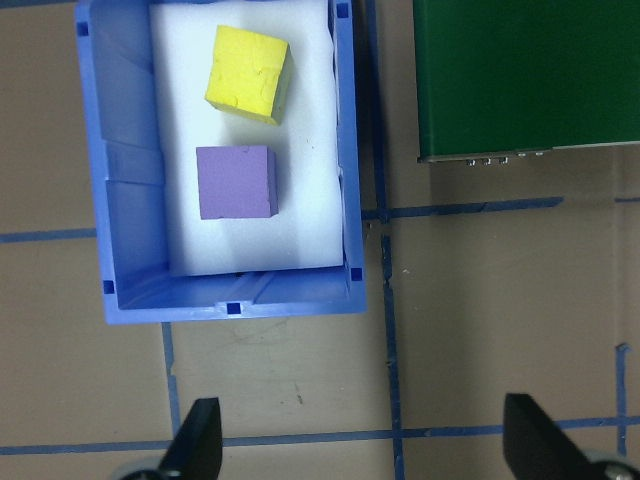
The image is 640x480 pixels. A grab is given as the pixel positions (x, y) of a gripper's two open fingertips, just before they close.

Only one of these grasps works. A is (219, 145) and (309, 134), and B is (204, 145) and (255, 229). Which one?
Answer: B

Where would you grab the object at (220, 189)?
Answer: [[195, 184], [285, 182]]

